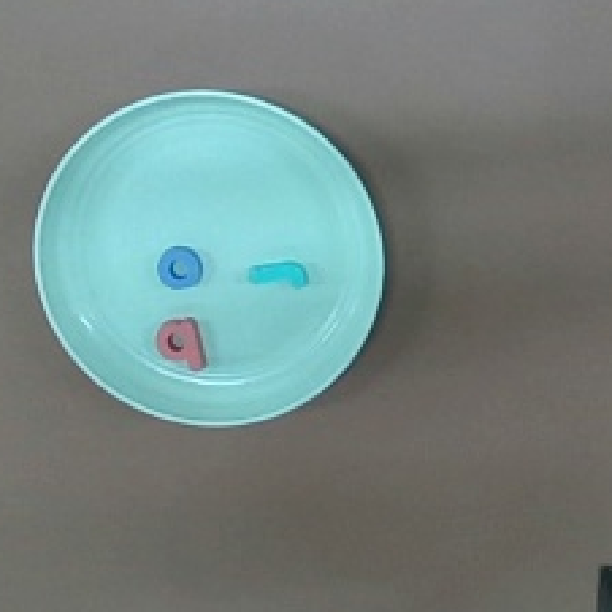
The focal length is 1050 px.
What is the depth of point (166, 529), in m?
0.662
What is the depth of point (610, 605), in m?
0.142
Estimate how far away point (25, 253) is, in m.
0.623
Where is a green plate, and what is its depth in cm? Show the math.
Location: (215, 174)
Edges: (36, 257), (383, 257)
Size in the image = 383 − 36 = 347 px
Real size ≈ 19.8 cm
Distance = focal length × real size / size in the image = 1050 × 19.8 / 347 = 59.9 cm
